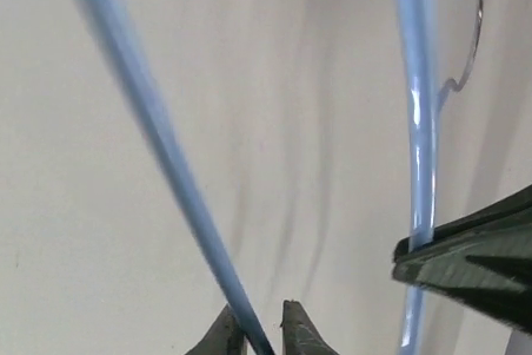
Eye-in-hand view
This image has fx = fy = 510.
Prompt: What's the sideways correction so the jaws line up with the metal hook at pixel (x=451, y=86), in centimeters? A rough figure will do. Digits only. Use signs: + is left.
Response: -16

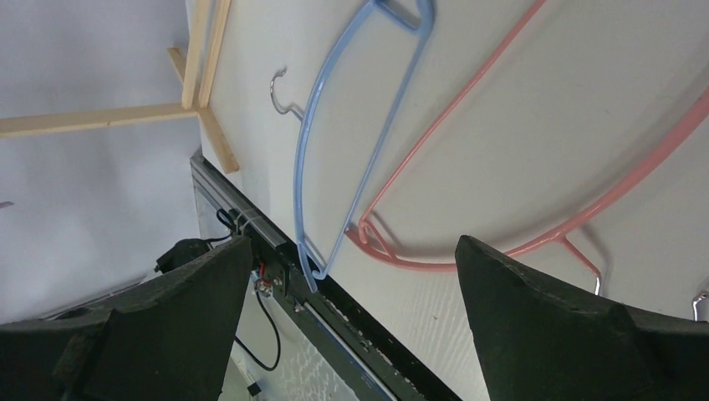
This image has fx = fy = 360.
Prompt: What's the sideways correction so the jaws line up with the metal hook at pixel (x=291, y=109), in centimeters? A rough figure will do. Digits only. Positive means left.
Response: 8

